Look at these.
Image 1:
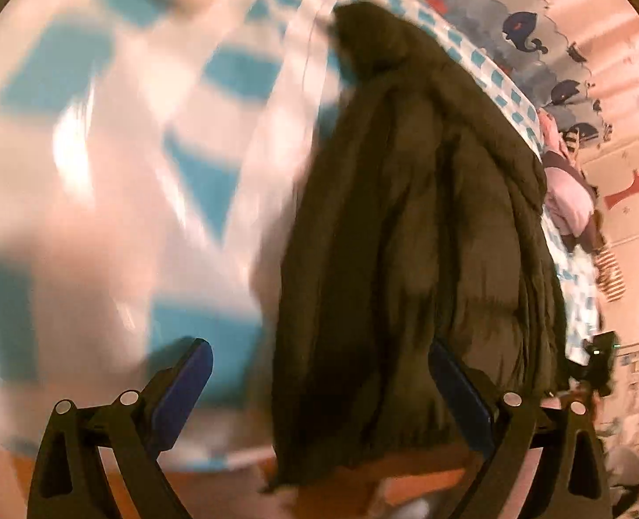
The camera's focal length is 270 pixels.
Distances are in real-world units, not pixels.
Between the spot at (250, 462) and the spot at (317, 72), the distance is 31.2 cm.
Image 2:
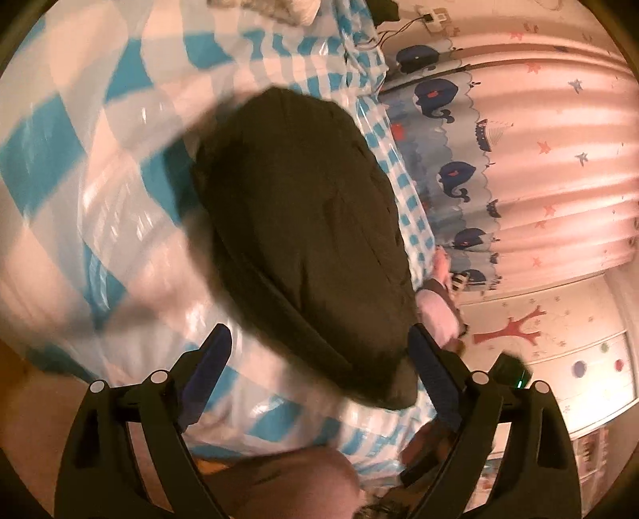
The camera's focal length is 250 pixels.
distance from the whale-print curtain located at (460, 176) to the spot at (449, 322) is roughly 76.8 cm
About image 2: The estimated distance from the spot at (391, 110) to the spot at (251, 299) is 116.0 cm.
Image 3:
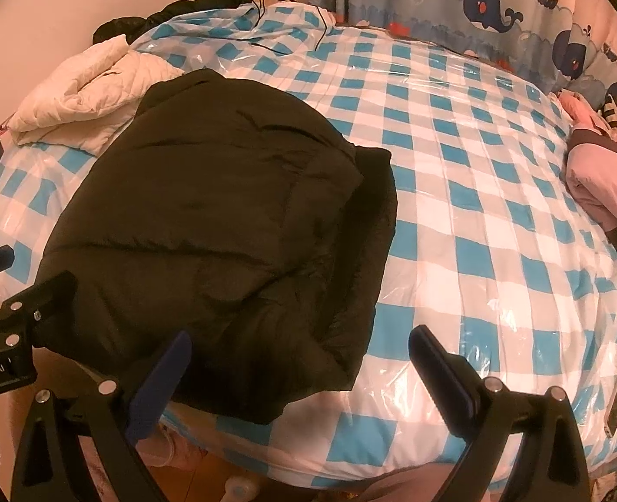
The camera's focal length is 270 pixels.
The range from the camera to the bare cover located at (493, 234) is 32.0 cm.
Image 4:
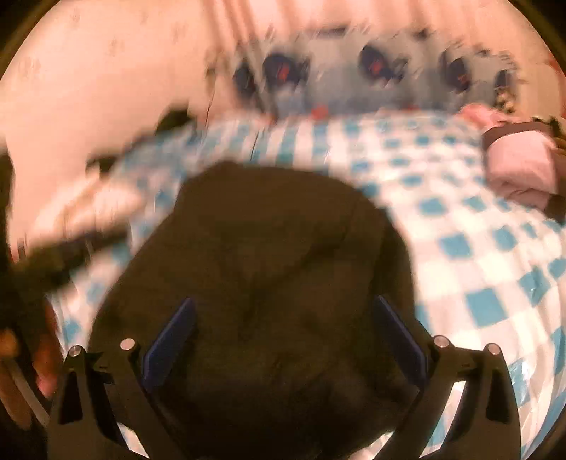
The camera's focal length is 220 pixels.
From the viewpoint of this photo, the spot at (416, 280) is 25.0 cm away.
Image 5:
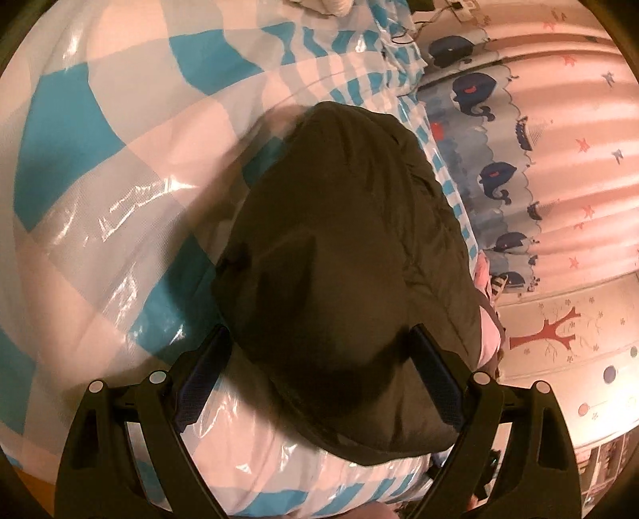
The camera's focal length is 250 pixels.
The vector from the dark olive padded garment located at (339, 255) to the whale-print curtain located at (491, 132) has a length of 116.9 cm.
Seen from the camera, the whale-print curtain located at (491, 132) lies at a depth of 77.7 cm.
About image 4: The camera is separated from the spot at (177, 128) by 67.9 cm.
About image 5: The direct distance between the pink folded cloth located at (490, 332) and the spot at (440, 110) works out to 94.6 cm.
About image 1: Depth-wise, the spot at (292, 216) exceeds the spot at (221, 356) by 4.4 cm.
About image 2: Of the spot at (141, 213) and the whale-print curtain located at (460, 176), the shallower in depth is the spot at (141, 213).
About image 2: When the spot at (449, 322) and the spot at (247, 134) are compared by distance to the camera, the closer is the spot at (247, 134).
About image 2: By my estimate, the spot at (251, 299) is 17.7 cm from the camera.
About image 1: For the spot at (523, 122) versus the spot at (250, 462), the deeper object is the spot at (523, 122).
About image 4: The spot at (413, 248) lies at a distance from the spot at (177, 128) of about 83.3 cm.
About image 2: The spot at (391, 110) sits 97.4 cm from the camera.
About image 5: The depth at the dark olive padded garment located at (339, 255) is 9.8 cm.
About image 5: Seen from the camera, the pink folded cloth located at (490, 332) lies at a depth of 75.8 cm.
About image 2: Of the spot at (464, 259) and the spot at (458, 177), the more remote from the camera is the spot at (464, 259).
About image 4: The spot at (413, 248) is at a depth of 29.8 cm.
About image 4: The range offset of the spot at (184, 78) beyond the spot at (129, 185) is 37.1 cm.
